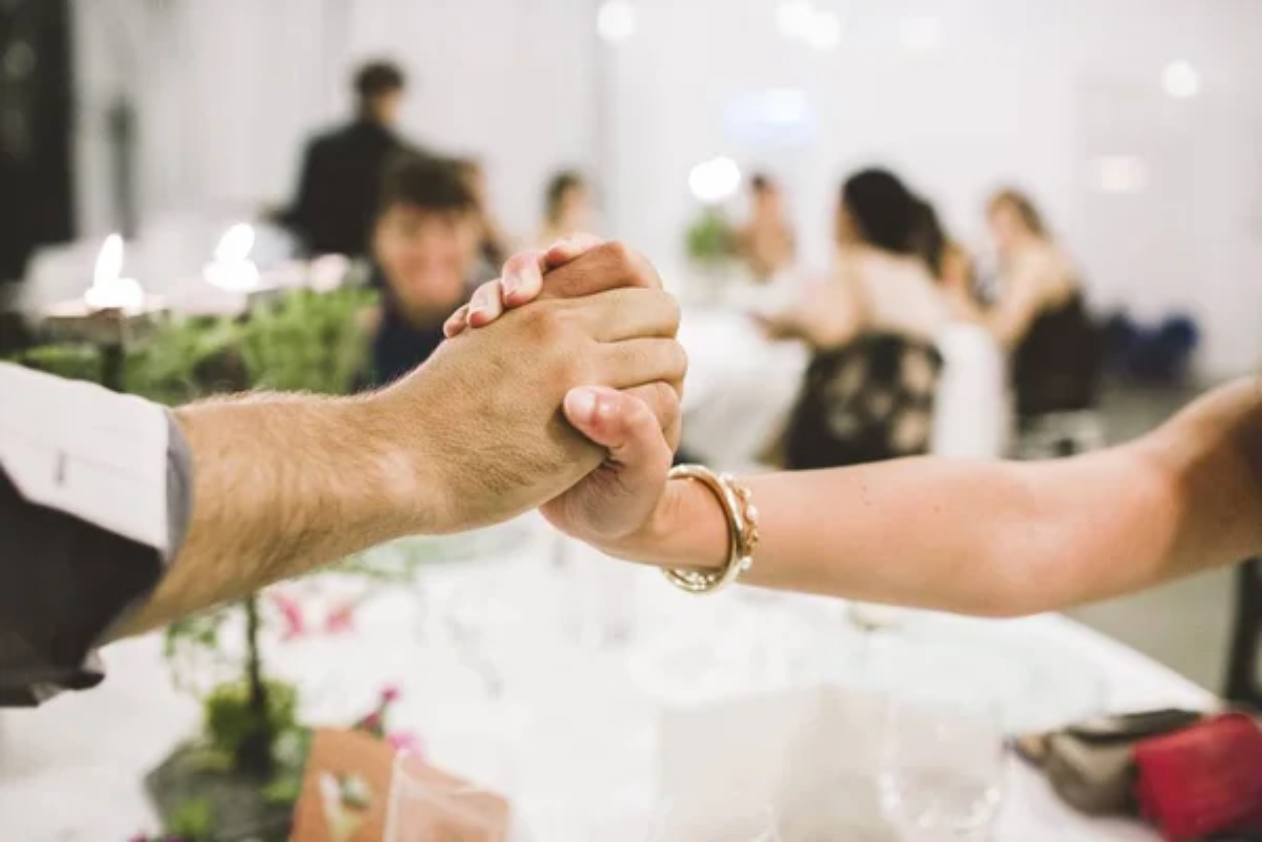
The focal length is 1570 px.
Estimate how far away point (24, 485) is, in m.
0.527
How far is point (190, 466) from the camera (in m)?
0.575
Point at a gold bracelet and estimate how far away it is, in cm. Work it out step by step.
Position in the image: (737, 531)
Edge pixels: (716, 592), (726, 474)
Size in the image = √((726 - 716)² + (592 - 474)²) = 118 px
Actual size ≈ 6.0 cm
Depth = focal length · actual size / size in the image = 1570 · 6.0 / 118 = 79.8 cm
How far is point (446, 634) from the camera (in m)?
0.993
